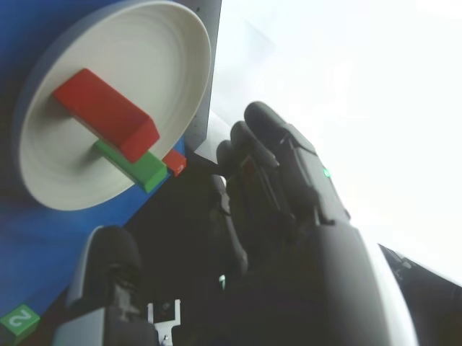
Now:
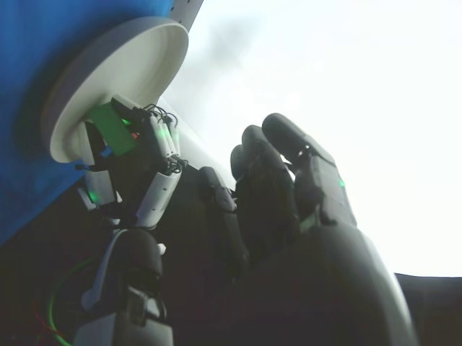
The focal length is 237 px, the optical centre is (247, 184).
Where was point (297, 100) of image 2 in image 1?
[386, 79]
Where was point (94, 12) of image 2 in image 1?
[24, 13]
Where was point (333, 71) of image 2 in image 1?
[449, 18]
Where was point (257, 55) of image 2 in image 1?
[313, 27]
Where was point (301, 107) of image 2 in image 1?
[393, 88]
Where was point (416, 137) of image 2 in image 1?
out of view
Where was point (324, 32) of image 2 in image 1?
out of view
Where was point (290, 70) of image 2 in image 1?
[368, 35]
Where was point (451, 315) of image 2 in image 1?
out of view
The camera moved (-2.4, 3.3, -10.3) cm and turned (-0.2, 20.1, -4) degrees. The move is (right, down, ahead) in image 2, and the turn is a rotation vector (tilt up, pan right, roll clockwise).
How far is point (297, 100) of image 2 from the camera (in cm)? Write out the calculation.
Same point in image 1: (386, 79)
Lens distortion: small
Without the rotation = (386, 79) rotated by (0.2, -20.1, 4) degrees = (296, 97)
Disparity in y = 97 - 100 = -3 px, too small to triangulate
Depth by eye ~ 38.8 cm
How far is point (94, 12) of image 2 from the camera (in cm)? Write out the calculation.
Same point in image 1: (24, 13)
Lens distortion: too large to triangulate
Depth by eye ~ 17.1 cm
